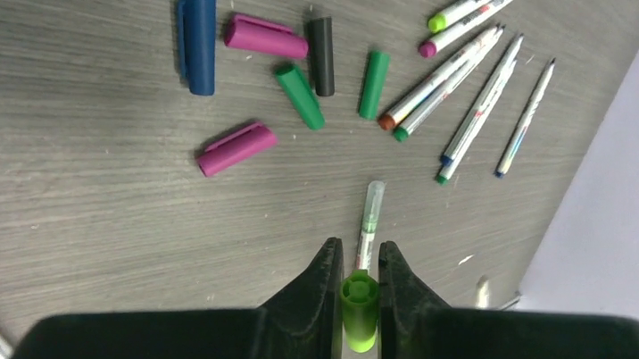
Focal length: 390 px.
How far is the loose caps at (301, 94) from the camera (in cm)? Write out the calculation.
Real size ≈ 4.1 cm
Edge pixels: (283, 66), (322, 127)
Size in pixels = √((322 − 283)² + (127 − 66)²) = 72 px
Distance = focal length × real size ÷ size in pixels = 390 × 4.1 ÷ 72 = 22.2 cm
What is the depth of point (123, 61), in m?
0.15
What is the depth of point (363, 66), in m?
0.24
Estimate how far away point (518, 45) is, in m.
0.33
